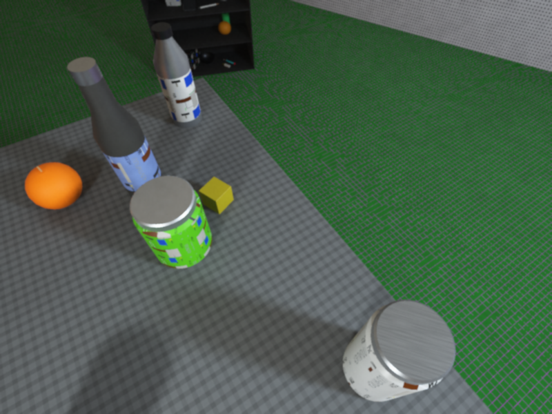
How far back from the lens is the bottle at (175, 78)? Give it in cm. Roughly 54.9 cm from the viewpoint.
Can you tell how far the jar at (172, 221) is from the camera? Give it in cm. The depth is 37.3 cm.
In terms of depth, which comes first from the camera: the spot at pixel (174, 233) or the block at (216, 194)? The spot at pixel (174, 233), by the look of it.
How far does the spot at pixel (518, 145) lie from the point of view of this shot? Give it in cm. 165.1 cm or so.
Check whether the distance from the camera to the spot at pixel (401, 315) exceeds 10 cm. Yes.
